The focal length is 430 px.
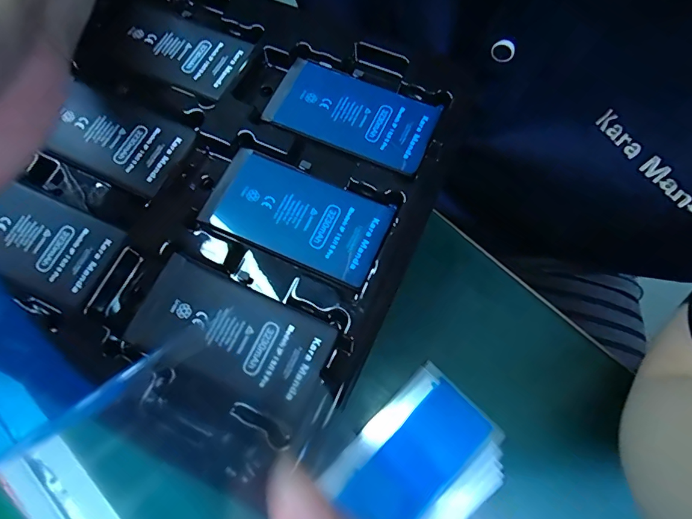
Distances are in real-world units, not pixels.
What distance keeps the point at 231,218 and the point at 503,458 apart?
22.5cm

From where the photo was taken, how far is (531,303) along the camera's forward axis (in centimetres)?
30.9

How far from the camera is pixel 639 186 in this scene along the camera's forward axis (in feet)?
0.68

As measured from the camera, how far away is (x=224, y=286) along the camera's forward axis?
0.19 m

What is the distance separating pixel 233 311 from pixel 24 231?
108mm

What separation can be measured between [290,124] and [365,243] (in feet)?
0.25

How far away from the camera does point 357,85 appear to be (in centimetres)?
22.8

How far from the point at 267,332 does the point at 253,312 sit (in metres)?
0.01

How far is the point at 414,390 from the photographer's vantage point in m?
0.29

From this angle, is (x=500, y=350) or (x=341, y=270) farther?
(x=500, y=350)

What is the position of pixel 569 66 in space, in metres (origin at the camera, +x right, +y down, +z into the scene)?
(0.110, -0.095, 0.209)

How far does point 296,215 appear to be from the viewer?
0.666ft

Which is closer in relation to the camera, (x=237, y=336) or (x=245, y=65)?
(x=237, y=336)

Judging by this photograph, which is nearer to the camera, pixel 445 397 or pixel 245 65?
pixel 245 65

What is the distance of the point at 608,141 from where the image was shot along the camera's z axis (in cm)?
21.4

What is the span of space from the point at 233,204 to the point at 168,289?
0.163 feet

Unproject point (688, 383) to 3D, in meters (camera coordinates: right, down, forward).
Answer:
(0.176, 0.064, 0.219)

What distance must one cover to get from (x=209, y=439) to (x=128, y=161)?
0.14 metres

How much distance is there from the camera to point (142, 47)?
23.7 cm

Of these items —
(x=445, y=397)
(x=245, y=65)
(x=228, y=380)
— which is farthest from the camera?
(x=445, y=397)

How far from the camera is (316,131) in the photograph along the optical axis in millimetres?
218

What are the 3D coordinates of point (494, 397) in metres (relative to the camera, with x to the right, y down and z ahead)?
(0.104, 0.096, 0.296)

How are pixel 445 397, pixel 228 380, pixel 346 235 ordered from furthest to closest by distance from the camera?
pixel 445 397 → pixel 346 235 → pixel 228 380
